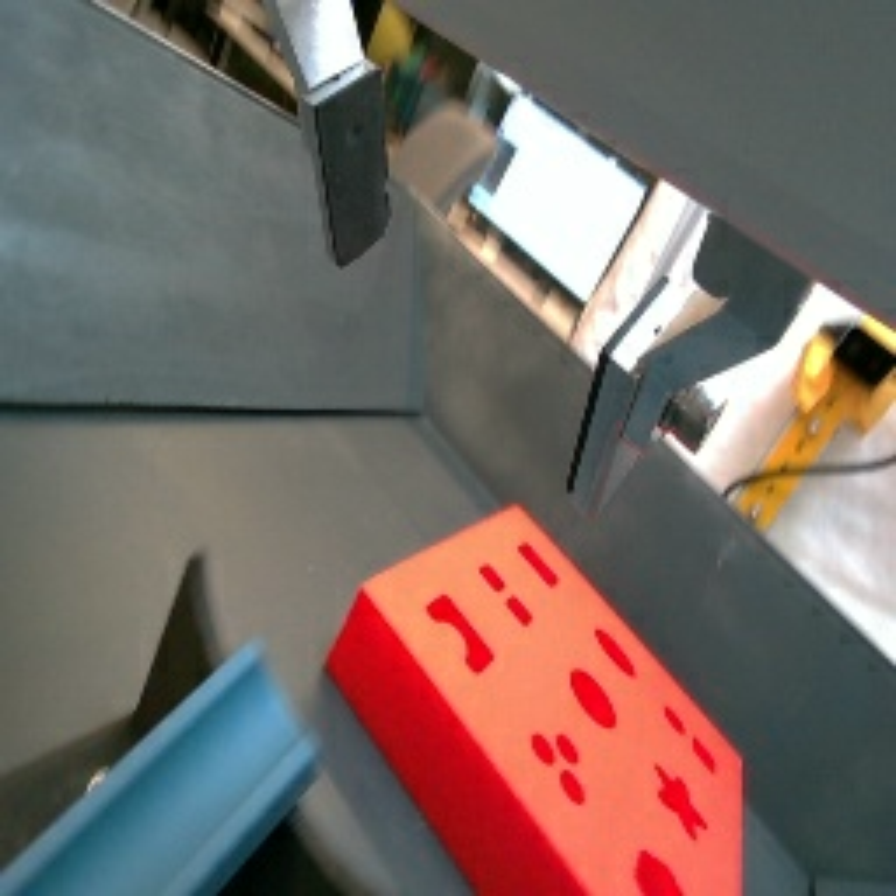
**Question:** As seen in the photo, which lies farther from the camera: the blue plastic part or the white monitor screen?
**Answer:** The white monitor screen.

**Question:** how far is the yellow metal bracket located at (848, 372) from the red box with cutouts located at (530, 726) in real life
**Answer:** 43 centimeters.

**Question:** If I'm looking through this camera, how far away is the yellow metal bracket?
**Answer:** 51 centimeters.

